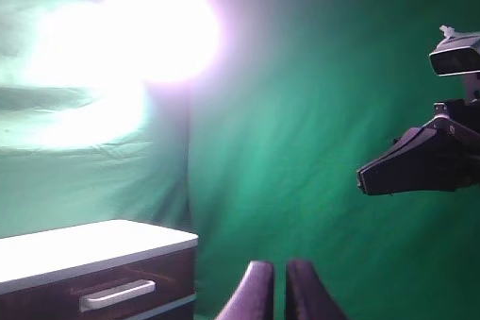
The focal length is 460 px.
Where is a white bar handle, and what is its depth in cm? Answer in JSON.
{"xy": [116, 293], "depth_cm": 64.2}
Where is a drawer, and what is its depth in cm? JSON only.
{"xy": [86, 296], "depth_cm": 61.9}
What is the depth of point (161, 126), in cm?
97.3
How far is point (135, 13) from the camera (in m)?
0.906
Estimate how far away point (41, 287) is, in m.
0.575
